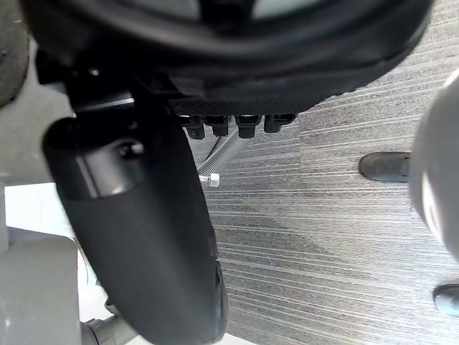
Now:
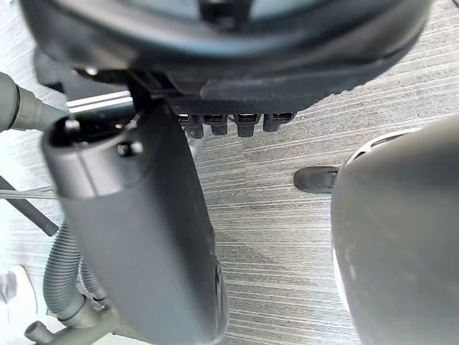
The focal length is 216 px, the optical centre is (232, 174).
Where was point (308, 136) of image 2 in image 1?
[380, 118]
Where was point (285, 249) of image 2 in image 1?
[342, 240]
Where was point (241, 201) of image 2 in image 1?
[294, 187]
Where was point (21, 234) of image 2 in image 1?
hidden
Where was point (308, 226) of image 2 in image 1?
[372, 218]
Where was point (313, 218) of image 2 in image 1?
[378, 209]
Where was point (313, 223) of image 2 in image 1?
[379, 215]
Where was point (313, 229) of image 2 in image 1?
[378, 221]
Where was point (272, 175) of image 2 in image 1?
[332, 160]
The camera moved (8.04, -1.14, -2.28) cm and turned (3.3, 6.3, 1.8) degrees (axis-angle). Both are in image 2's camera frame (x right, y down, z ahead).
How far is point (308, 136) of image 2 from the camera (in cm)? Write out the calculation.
Match in image 1: (380, 118)
Lens distortion: small
With the camera's turn undone = (380, 118) rotated by (-3.3, -6.3, -1.8) degrees = (344, 130)
Parallax in x = 344 - 308 = 36 px
Pixels from centre = 344 - 232 = 112 px
Depth = (focal length * move right - pixels from centre * move ahead) / parallax = (216 * 8.04 - 112 * (-2.28)) / 36 = (1736.64 - (-255.36)) / 36 = 1992 / 36 = 55.3 cm
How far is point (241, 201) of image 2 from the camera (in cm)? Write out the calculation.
Match in image 1: (294, 187)
Lens distortion: small
With the camera's turn undone = (294, 187) rotated by (-3.3, -6.3, -1.8) degrees = (270, 198)
Parallax in x = 270 - 241 = 29 px
Pixels from centre = 270 - 232 = 38 px
Depth = (focal length * move right - pixels from centre * move ahead) / parallax = (216 * 8.04 - 38 * (-2.28)) / 29 = (1736.64 - (-86.64)) / 29 = 1823.28 / 29 = 62.9 cm
